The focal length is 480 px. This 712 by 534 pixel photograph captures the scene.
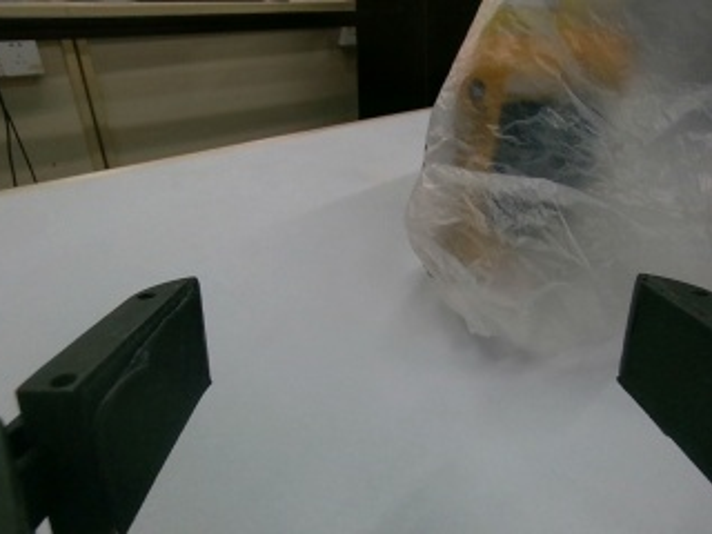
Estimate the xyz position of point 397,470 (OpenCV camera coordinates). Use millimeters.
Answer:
(16, 77, 182)

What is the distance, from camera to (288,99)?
6.050ft

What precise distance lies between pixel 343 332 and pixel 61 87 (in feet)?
4.630

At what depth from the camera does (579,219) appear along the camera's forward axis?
0.204m

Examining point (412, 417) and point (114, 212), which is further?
point (114, 212)

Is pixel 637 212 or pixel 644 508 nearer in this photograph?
pixel 644 508

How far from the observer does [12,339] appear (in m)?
0.241

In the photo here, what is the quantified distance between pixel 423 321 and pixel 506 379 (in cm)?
5.5

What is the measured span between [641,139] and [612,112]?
17 millimetres

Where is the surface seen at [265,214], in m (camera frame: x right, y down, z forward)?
(-0.068, -0.040, 0.367)

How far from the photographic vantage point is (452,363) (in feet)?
0.760

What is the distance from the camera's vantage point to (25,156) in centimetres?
130.4

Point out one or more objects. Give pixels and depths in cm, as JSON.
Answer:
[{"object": "wall socket", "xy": [1, 56], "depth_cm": 116.7}, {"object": "bag", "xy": [619, 165], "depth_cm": 20.7}]

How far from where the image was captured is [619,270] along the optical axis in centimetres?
20.8

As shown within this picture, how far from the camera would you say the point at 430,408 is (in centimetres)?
20.8

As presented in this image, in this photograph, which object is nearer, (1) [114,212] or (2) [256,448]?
(2) [256,448]

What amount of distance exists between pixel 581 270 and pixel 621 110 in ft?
0.239

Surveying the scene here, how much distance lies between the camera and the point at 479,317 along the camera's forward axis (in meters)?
0.220
